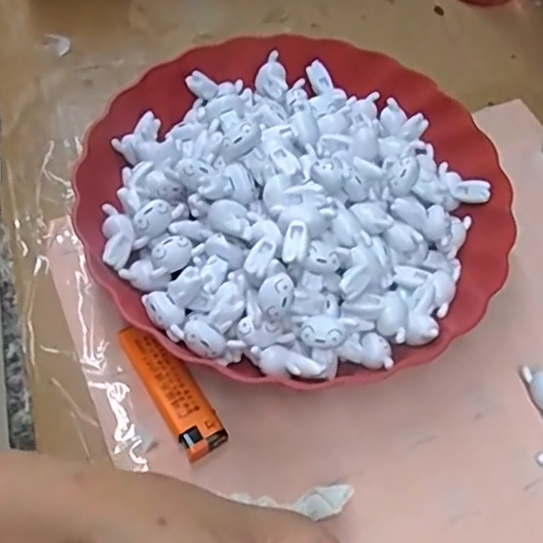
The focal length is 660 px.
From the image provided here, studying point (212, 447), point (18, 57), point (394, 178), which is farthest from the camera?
point (18, 57)

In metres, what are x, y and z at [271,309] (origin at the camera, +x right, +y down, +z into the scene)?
(0.000, 0.019, 0.329)

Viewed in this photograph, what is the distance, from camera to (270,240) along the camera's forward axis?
0.350 m

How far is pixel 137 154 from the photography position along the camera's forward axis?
39.7 cm

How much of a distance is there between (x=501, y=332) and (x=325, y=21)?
11.94 inches

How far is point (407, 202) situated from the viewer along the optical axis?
38.9 centimetres

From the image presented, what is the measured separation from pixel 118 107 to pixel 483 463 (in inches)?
11.55

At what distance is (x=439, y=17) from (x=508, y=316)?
0.287m

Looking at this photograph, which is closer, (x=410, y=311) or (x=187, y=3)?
(x=410, y=311)

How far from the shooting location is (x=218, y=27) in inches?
20.09

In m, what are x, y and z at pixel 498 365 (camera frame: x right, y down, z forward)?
(0.130, 0.054, 0.376)

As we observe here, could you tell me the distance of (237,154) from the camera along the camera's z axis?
0.374 meters

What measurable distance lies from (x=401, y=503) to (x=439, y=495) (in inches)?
0.83

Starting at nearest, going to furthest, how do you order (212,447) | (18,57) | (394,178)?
(212,447) → (394,178) → (18,57)

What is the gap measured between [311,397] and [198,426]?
0.065 metres

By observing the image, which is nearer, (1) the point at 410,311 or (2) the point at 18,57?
(1) the point at 410,311

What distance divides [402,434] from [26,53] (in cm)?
38.0

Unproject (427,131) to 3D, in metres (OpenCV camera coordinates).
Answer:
(0.102, -0.092, 0.433)

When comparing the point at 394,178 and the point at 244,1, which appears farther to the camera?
the point at 244,1

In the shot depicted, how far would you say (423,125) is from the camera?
1.399 ft

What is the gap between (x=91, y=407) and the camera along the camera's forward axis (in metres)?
0.351

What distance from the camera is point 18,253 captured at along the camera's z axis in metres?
0.399

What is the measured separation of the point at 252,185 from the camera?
0.373m
